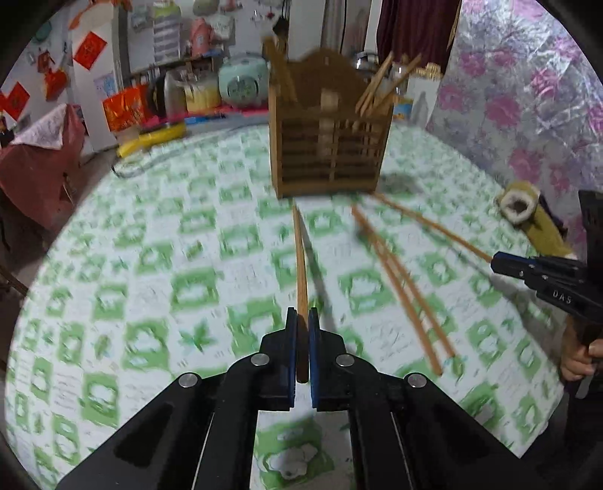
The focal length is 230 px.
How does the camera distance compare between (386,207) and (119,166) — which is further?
(119,166)

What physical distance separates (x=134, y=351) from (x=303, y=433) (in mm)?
136

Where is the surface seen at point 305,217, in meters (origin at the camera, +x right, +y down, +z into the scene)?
(0.003, -0.045, 0.263)

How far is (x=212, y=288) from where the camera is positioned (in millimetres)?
184

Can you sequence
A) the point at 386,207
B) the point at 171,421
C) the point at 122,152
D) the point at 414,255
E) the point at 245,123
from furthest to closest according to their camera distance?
the point at 245,123 → the point at 122,152 → the point at 386,207 → the point at 414,255 → the point at 171,421

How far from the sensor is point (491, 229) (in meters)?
0.281

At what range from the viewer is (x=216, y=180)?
31.7cm

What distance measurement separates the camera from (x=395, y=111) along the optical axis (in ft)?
2.225

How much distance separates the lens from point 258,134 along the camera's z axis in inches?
19.00

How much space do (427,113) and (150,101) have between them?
3.793 ft

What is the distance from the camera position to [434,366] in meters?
0.143

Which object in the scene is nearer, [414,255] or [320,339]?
[320,339]

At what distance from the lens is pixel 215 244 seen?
0.222 m

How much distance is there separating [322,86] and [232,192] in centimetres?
18.8

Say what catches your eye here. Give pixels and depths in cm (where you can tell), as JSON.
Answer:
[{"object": "chopstick", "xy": [300, 264]}, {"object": "tabletop", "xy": [151, 264], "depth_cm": 19.6}]

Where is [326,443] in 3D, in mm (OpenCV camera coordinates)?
(14, 112, 106)

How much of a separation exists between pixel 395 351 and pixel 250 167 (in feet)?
1.088

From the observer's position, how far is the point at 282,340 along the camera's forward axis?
0.087m
